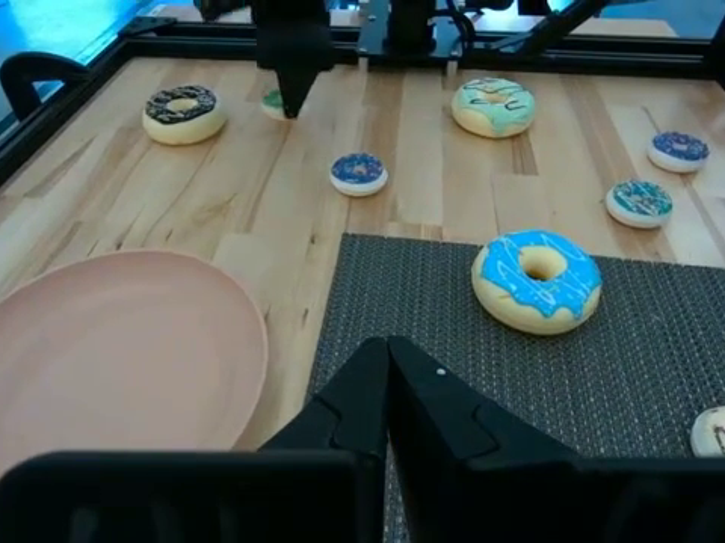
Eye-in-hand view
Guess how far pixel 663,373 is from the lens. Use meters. 0.306 m
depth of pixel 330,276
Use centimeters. 36.1 cm
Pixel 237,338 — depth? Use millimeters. 304 mm
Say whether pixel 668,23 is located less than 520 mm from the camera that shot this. No
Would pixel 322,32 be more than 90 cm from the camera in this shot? No
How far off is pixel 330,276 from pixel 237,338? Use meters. 0.087 m
